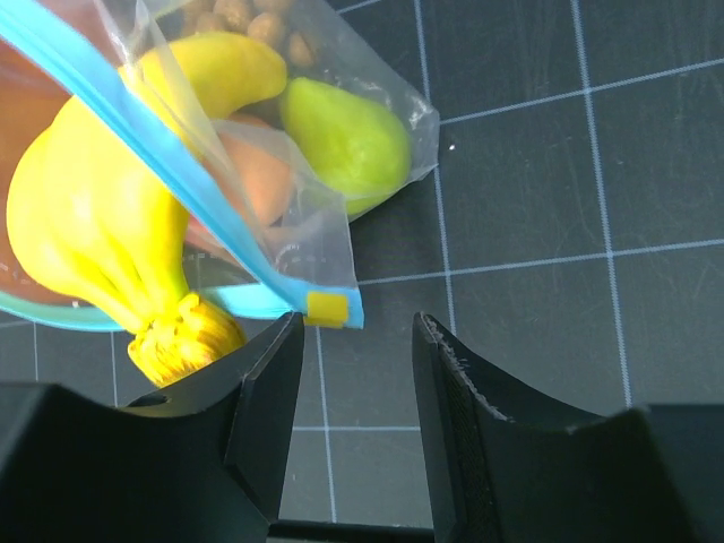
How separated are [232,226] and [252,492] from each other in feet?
0.220

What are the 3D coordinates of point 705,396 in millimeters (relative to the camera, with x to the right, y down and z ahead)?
(203, 75, 261)

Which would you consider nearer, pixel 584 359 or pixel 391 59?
pixel 584 359

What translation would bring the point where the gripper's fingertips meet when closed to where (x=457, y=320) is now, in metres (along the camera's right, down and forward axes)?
(0.068, 0.017, 0.160)

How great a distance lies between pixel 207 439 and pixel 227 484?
0.052 ft

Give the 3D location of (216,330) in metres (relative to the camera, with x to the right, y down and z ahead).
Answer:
(-0.053, 0.022, 0.160)

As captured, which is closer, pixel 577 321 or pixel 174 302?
pixel 174 302

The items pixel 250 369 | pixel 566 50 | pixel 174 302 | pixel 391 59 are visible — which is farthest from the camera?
pixel 391 59

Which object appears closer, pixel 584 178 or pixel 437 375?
pixel 437 375

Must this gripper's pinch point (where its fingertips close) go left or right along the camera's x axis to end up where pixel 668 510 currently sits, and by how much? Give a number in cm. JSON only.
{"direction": "right", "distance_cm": 2.6}

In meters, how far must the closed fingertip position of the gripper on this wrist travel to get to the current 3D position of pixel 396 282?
0.178

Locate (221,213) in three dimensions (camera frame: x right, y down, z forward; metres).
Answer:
(-0.038, -0.015, 0.119)

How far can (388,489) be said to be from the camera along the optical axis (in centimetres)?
32.1

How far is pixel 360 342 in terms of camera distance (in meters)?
0.332

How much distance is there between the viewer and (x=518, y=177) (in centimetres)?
29.9

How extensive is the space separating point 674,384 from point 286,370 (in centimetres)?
25.8

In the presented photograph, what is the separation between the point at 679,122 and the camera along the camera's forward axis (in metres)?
0.270

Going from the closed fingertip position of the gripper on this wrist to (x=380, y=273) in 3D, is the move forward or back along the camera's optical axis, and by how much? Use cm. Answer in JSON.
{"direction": "forward", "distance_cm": 18.0}

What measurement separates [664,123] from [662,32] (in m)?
0.058

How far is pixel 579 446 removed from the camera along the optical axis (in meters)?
0.043

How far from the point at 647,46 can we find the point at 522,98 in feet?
0.259

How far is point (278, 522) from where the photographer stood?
13.77 inches

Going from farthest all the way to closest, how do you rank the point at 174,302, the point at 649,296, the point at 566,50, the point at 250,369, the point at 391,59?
the point at 391,59 → the point at 566,50 → the point at 649,296 → the point at 174,302 → the point at 250,369

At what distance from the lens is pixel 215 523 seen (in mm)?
74

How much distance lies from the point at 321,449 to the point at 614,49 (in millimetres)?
346

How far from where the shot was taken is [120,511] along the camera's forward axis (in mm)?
47

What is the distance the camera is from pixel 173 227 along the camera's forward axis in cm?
14.6
